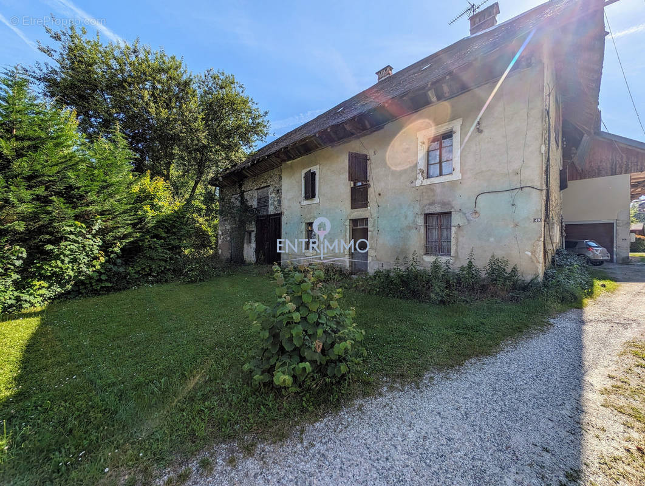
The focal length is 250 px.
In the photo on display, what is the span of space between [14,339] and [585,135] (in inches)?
723

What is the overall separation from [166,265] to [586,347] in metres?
10.8

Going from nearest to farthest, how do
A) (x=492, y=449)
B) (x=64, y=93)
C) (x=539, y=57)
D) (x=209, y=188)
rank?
(x=492, y=449), (x=539, y=57), (x=64, y=93), (x=209, y=188)

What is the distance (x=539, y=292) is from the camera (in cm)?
529

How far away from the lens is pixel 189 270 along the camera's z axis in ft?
29.8

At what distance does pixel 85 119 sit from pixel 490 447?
62.3 feet

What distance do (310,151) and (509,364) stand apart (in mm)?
9386

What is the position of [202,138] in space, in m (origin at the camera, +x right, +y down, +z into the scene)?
(-7.15, -6.25, 14.71)

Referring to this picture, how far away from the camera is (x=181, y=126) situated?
14.2 metres

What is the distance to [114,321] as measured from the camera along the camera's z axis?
4797 mm

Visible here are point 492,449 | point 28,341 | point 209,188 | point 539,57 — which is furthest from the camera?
point 209,188

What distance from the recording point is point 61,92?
40.1ft

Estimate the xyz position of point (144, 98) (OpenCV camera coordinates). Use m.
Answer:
(-9.39, -7.62, 13.04)

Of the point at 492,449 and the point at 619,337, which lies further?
the point at 619,337

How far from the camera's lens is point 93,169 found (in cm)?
699

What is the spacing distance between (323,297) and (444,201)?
5.84 metres

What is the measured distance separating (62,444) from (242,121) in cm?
1742

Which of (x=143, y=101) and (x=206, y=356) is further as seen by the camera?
(x=143, y=101)

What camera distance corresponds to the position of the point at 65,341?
3879mm

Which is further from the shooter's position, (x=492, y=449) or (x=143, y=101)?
(x=143, y=101)

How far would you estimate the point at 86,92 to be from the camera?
40.9 feet

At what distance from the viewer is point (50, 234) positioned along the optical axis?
6.24 m

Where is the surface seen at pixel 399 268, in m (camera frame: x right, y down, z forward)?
(2.30, 0.76, 7.40)
